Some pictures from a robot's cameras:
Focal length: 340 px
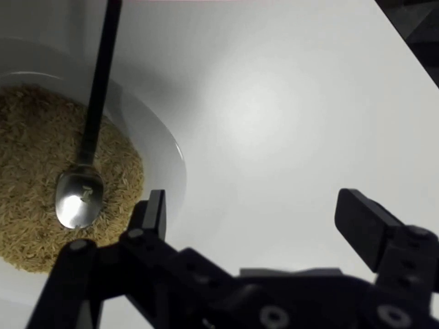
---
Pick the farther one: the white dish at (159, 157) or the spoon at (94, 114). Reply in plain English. The white dish is more distant.
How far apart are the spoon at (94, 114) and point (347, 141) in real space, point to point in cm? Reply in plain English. I get 24.4 centimetres.
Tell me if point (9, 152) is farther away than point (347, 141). nope
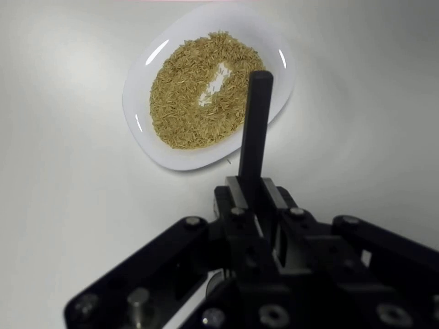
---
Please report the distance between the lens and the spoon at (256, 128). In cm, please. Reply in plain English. Around 16.1 centimetres.
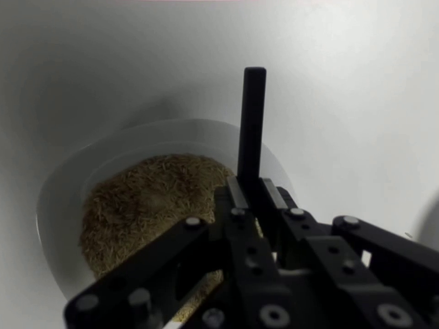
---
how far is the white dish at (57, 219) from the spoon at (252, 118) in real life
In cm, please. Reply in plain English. 21.1 centimetres
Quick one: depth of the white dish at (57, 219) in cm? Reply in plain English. The white dish at (57, 219) sits about 28.0 centimetres away.
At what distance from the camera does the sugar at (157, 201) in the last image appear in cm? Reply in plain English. Maybe 29.4 centimetres.
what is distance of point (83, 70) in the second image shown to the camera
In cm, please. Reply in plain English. The camera is 53.6 centimetres from point (83, 70) in the second image shown.
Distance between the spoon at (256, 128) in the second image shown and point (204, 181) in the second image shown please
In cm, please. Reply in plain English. About 24.1 centimetres.
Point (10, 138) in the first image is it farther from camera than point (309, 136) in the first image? nope
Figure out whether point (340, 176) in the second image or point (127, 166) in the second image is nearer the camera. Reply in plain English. The closer one is point (340, 176) in the second image.
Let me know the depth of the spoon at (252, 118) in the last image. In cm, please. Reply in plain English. The depth is 15.9 centimetres.
